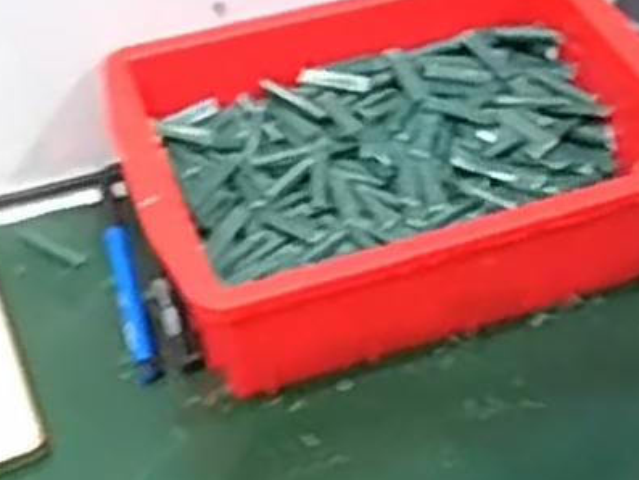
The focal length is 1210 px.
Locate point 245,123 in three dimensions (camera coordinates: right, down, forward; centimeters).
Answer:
(-3.7, -5.8, 61.0)

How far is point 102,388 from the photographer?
1.745 feet

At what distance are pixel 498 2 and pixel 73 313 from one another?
0.876 feet

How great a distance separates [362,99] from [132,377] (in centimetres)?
18.5

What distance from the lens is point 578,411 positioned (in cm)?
51.0

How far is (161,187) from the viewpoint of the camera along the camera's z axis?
1.683 feet

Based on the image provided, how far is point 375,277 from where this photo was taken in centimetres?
48.8

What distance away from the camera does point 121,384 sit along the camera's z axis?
1.750 ft

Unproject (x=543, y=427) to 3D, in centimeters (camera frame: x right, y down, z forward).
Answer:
(9.4, 7.9, 50.3)

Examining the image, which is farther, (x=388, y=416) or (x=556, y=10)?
(x=556, y=10)

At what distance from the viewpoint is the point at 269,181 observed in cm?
59.3

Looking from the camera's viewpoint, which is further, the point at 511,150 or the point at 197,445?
the point at 511,150

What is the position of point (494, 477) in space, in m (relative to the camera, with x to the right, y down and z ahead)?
(0.071, 0.096, 0.485)

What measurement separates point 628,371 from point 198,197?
21.8cm

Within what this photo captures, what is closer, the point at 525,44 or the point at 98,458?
the point at 98,458

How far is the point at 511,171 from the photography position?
1.949ft

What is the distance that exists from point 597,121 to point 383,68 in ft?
0.37

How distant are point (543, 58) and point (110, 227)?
0.24 metres

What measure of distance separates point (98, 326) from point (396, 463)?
15.5cm

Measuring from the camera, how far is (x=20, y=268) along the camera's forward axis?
580 mm

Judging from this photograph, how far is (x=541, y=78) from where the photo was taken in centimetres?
62.3
